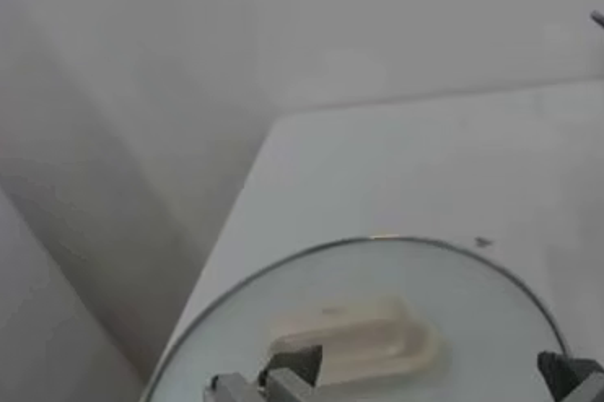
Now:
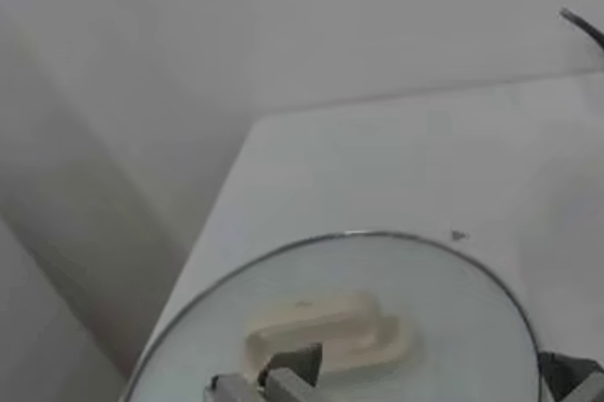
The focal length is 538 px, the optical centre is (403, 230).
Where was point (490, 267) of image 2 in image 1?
[518, 275]
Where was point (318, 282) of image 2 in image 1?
[340, 287]
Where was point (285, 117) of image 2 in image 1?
[306, 119]
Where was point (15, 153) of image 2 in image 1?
[35, 151]
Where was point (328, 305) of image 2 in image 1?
[355, 312]
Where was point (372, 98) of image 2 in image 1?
[393, 100]
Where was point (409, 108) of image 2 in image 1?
[431, 111]
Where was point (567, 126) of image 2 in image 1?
[594, 131]
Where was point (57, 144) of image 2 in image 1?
[77, 142]
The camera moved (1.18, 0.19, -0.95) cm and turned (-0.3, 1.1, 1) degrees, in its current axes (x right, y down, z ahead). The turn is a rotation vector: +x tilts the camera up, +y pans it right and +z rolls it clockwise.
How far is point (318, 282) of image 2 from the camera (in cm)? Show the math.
Match in image 1: (340, 287)
Lens distortion: small
Corrected for the turn = (340, 287) rotated by (0.3, -1.1, -1) degrees = (331, 285)
Shift in x = 331 - 318 = 13 px
Pixels from centre = 331 - 403 = -72 px
Depth = (focal length · move right - pixels from centre · move ahead) / shift = (538 · 1.18 - (-72) · (-0.95)) / 13 = (634.84 - 68.4) / 13 = 566.44 / 13 = 43.6 cm
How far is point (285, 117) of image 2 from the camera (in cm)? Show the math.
Match in image 1: (306, 119)
Lens distortion: small
Corrected for the turn = (306, 119) rotated by (0.3, -1.1, -1) degrees = (293, 117)
Shift in x = 293 - 285 = 8 px, too small to triangulate
Depth by eye ≈ 67.7 cm
